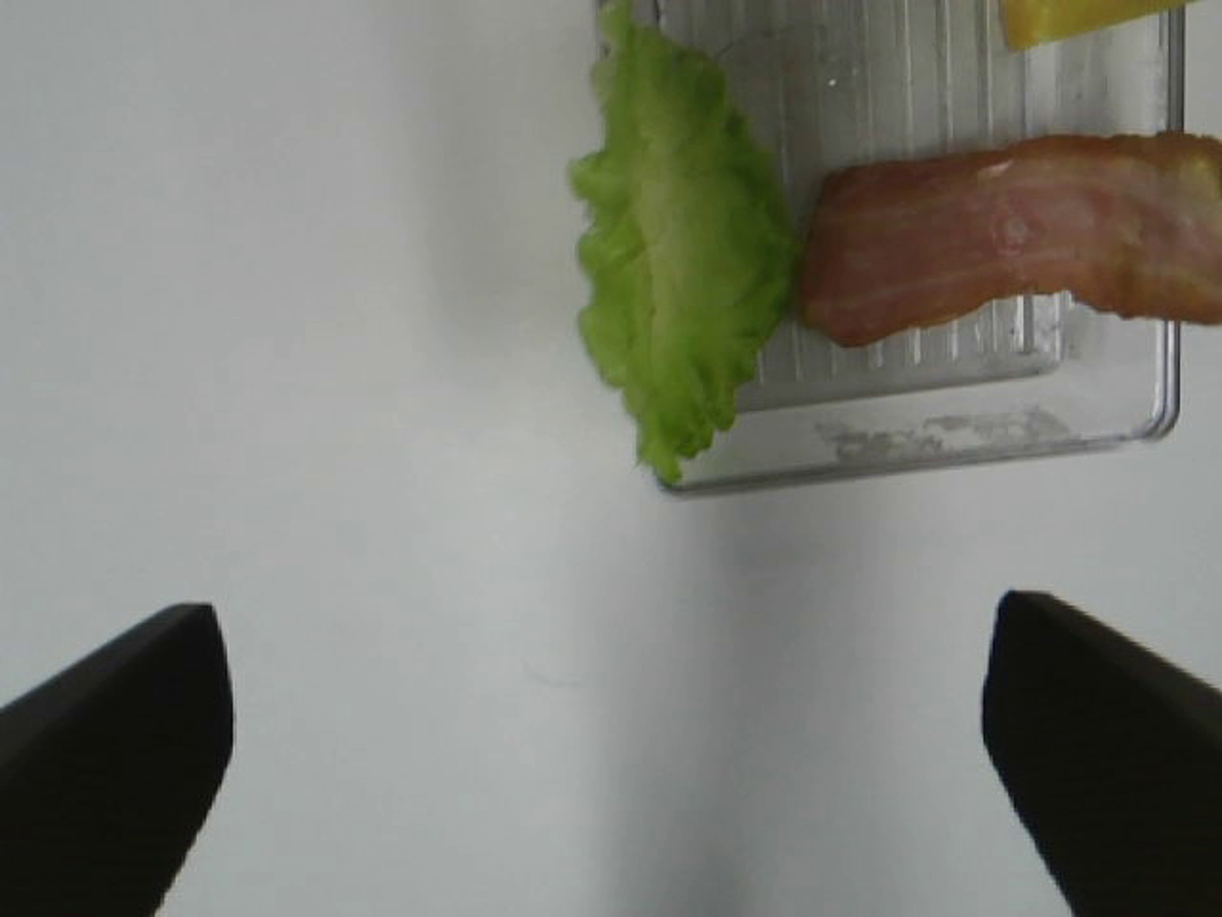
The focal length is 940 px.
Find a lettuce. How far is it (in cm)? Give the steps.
Location: (684, 249)
Endpoints: (671, 41), (698, 455)
Apparent size = √((698 - 671)² + (455 - 41)²) = 415 px
True size ≈ 10.9 cm
Depth = focal length · true size / apparent size = 940 · 10.9 / 415 = 24.7 cm
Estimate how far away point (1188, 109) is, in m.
0.256
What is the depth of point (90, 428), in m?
0.286
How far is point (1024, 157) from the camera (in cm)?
24.0
